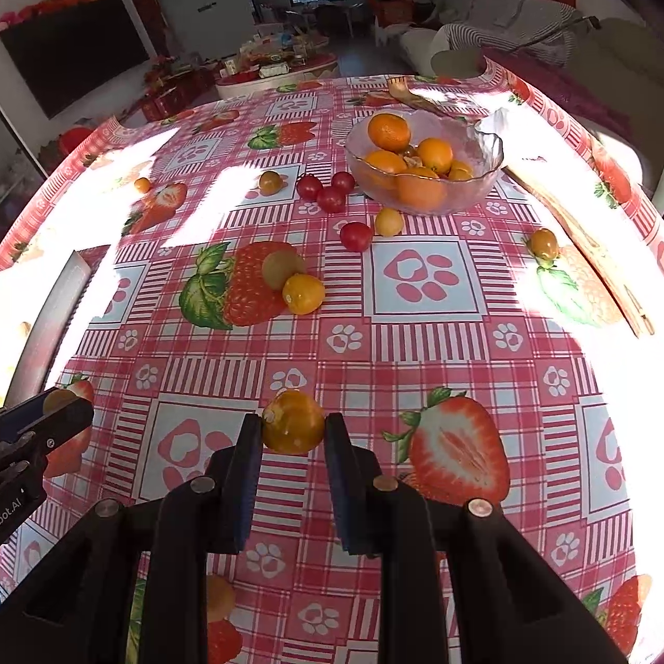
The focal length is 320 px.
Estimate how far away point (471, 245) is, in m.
0.189
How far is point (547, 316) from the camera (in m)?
0.151
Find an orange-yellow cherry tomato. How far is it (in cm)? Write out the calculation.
Location: (293, 424)
Edge pixels: (262, 422), (324, 422)
Apparent size = 324 - 262 = 62 px
Real size ~ 2.2 cm
Depth = focal length * real size / apparent size = 320 * 2.2 / 62 = 11.4 cm
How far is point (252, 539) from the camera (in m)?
0.134
